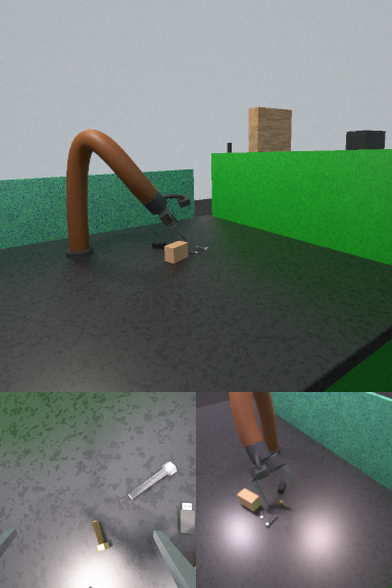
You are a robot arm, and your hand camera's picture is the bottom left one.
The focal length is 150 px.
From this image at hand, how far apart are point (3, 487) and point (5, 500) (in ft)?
0.085

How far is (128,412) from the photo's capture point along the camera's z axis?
200mm

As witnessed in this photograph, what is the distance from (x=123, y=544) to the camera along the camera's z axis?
6.12 inches

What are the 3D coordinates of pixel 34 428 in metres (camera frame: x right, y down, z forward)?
(-0.112, -0.108, 0.255)

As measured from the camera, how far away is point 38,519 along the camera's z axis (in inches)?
7.83

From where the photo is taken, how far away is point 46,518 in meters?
0.195

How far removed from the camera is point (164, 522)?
0.149m

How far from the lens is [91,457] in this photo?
199 mm

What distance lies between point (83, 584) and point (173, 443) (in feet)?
0.604

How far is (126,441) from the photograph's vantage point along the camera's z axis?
18.9cm

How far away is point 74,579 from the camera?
16.1 centimetres

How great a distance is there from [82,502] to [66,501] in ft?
0.076

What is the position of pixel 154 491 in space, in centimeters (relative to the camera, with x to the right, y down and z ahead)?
(6.1, 0.1, 16.1)

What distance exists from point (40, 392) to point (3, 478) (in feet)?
0.577

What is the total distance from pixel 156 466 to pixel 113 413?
10.2cm

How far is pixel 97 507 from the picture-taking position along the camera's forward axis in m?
0.177

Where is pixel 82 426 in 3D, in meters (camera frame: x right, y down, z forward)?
(-0.023, -0.094, 0.219)

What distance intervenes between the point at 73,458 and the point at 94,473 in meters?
0.042
